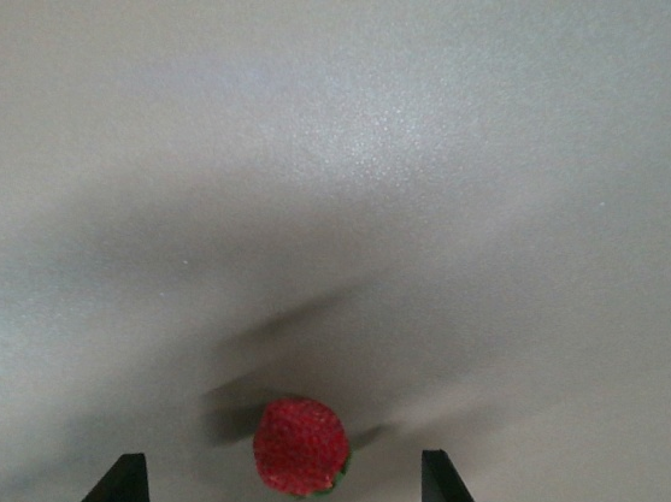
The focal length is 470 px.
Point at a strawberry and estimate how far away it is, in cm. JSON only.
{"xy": [301, 442], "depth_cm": 15.4}
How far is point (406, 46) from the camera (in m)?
0.14
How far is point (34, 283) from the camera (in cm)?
15.4
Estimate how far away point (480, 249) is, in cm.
15.5
